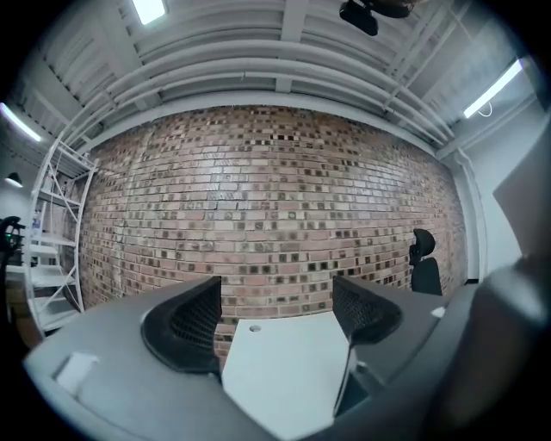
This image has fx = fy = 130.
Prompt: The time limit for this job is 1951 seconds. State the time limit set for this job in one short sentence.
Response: The time limit is 1951 seconds.

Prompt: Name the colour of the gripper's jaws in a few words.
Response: Black

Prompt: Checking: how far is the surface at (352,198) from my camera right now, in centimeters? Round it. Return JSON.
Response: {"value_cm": 81}

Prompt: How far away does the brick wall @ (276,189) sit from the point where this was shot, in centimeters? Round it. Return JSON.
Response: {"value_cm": 76}

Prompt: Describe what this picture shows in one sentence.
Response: A wide-angle view from a gripper with two black jaws shows a brick wall in an industrial-looking room with exposed ceiling pipes, bright lights and white metal steps on the left.

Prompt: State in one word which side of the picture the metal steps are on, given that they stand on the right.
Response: Left

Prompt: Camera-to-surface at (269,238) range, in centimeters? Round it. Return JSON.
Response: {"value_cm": 70}

